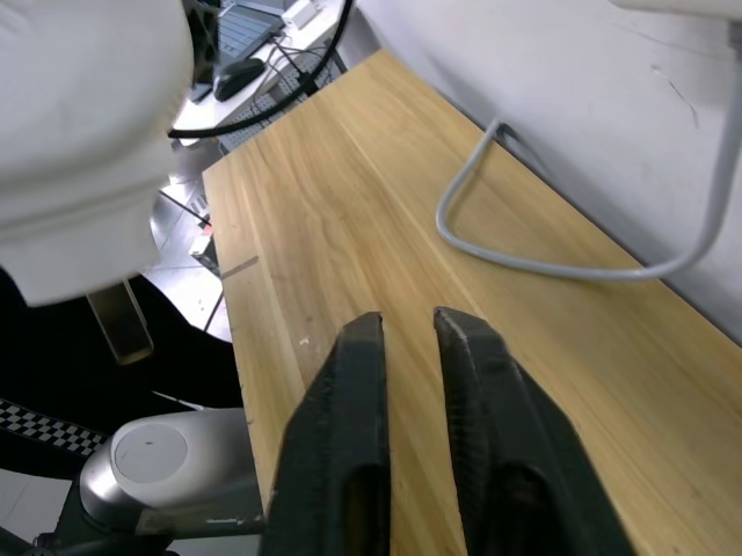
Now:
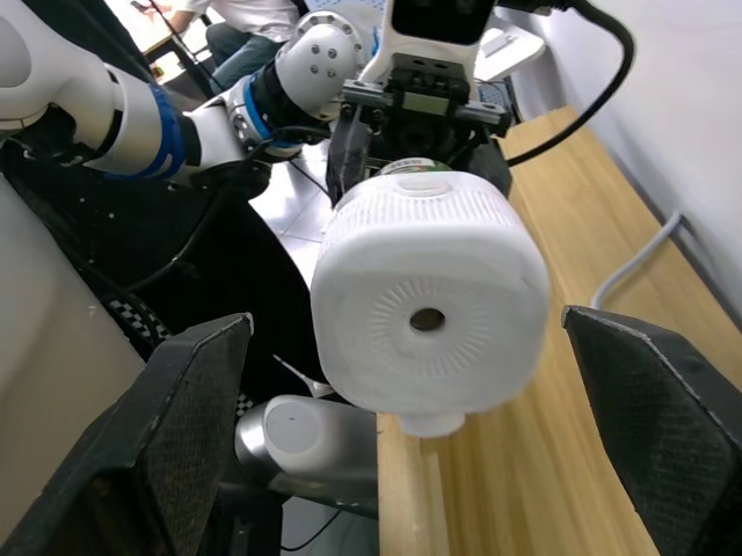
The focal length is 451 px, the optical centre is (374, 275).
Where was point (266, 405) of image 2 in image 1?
[113, 438]
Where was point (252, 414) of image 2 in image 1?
[98, 453]
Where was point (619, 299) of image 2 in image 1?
[461, 208]
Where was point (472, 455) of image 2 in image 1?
hidden
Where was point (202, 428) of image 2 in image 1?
on the gripper
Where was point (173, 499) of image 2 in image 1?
on the gripper
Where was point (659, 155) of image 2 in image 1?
[468, 69]
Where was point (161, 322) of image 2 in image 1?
out of view
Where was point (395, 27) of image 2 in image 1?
out of view
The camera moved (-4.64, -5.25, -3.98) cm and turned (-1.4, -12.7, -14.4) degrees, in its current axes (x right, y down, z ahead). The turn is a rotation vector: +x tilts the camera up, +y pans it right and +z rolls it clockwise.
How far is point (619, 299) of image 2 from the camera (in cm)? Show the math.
Match in image 1: (461, 208)
Lens distortion: small
Without the rotation = (461, 208) rotated by (1.4, 12.7, 14.4) degrees = (588, 230)
Shift in y = 230 − 299 = -69 px
Pixels from centre = 230 − 275 = -45 px
Depth = (focal length × move down − pixels from centre × move ahead) ÷ shift = (451 × (-5.25) − (-45) × (-3.98)) ÷ (-69) = (-2367.75 − 179.1) ÷ (-69) = -2546.85 ÷ (-69) = 36.9 cm
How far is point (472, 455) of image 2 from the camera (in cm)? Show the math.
Match in image 1: hidden, so can't triangulate
Estimated depth ≈ 34.2 cm
